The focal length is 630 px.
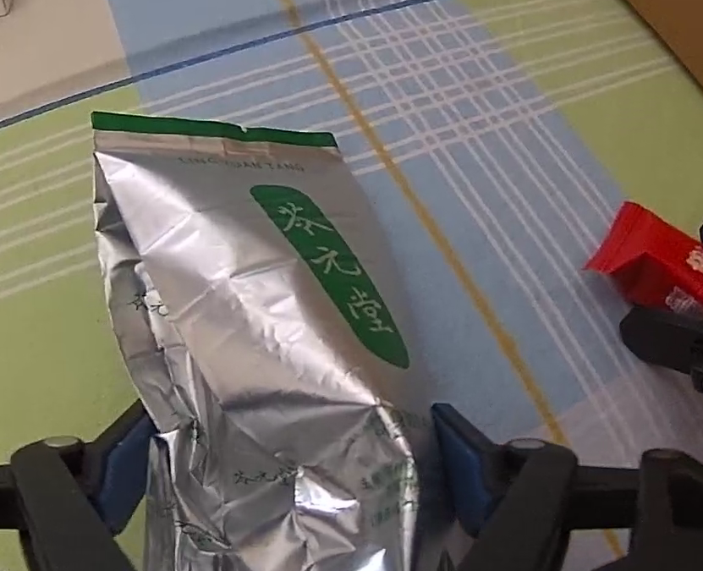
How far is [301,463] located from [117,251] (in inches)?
2.54

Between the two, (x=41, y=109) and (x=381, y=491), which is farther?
(x=41, y=109)

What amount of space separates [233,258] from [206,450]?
4.1 cm

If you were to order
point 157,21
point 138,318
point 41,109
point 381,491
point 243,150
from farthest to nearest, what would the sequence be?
1. point 157,21
2. point 41,109
3. point 243,150
4. point 138,318
5. point 381,491

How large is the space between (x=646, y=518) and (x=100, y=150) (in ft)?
0.463

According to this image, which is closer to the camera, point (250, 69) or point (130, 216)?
point (130, 216)

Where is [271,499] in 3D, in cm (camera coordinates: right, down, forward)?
(-1.6, 4.3, 12.1)

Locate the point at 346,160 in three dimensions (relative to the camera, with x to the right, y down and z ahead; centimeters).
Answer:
(-0.1, -4.2, 20.9)

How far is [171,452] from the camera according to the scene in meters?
0.127

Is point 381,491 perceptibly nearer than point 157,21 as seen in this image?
Yes

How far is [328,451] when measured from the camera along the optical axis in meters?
0.119

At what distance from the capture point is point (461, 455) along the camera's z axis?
0.383 ft

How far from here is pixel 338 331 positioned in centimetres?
12.7

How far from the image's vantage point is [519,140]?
221 mm

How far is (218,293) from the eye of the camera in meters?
0.130

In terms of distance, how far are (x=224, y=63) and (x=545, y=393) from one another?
0.534ft

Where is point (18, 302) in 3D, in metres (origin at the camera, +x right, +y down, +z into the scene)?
(-0.102, 0.006, 0.175)

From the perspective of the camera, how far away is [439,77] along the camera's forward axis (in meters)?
0.232

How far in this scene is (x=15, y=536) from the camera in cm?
14.1

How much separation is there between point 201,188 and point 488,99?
13.0cm

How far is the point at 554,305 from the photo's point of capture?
0.627ft

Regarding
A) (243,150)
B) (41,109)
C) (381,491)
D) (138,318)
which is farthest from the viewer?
(41,109)

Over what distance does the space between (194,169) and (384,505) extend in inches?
3.59
